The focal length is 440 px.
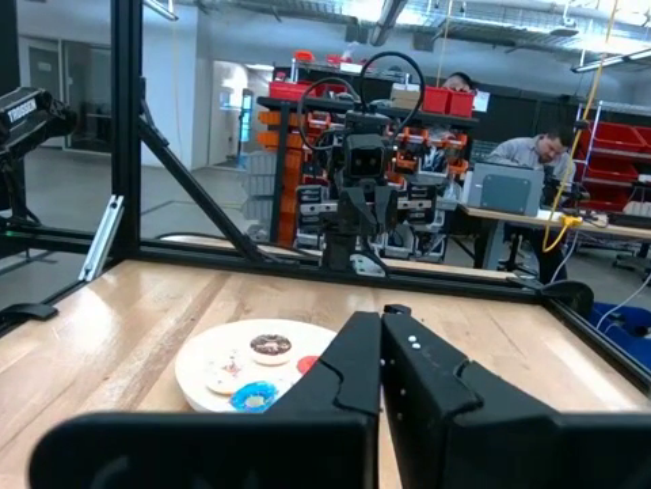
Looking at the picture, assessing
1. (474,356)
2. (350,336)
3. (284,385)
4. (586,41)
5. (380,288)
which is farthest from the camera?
(586,41)

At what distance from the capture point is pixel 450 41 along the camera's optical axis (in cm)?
450.4

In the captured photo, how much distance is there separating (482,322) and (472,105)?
1753 mm

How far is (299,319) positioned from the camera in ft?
1.915

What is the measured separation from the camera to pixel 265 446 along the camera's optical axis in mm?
36

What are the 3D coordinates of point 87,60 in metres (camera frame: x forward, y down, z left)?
(4.887, -2.031, 2.631)

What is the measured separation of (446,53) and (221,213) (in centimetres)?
451.2

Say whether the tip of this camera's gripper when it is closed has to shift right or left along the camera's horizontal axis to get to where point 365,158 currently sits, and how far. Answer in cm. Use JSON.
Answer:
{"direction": "right", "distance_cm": 3.9}

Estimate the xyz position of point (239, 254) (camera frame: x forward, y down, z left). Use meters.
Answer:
(0.758, 0.018, 0.148)

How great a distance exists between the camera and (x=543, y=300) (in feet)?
2.405

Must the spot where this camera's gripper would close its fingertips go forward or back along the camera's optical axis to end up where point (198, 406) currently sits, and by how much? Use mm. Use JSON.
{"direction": "forward", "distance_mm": 253}

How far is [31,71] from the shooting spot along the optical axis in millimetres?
4882

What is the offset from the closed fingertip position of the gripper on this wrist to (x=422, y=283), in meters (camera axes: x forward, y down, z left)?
(0.626, 0.046, -0.150)

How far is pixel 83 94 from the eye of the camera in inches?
194.92

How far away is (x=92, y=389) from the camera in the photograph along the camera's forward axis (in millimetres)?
395

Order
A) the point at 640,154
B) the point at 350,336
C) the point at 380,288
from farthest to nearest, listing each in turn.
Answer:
the point at 640,154, the point at 380,288, the point at 350,336

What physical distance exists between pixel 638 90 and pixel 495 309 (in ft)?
16.583

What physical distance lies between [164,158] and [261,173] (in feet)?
6.472

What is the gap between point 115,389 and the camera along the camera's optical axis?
0.398 meters

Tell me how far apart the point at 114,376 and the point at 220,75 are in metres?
4.868

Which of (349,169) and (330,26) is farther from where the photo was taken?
(330,26)

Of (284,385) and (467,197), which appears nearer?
(284,385)

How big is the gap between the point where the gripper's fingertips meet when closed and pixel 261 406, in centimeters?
29.3

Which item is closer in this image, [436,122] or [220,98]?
[436,122]

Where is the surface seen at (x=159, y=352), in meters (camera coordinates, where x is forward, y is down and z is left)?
(0.466, 0.114, 0.176)

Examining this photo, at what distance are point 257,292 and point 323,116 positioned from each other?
181.0 cm

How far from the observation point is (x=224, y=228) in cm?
71.6
